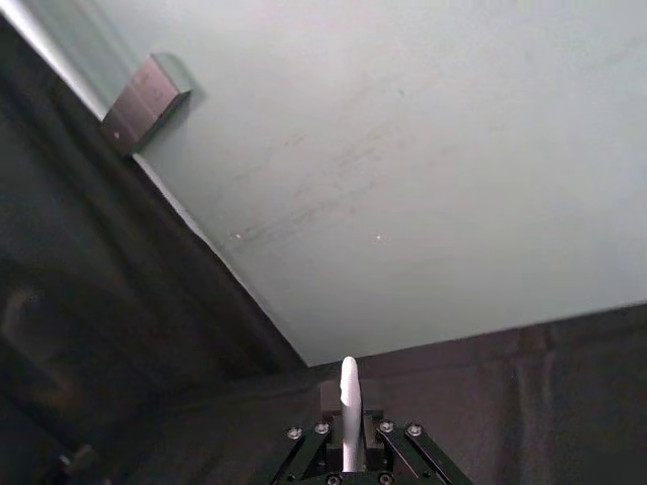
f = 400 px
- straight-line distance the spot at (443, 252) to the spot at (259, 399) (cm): 41.9
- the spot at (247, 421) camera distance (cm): 56.1
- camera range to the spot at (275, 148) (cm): 78.2
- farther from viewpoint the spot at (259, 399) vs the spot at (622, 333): spot at (259, 399)
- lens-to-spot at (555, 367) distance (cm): 33.7
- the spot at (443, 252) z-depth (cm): 75.1
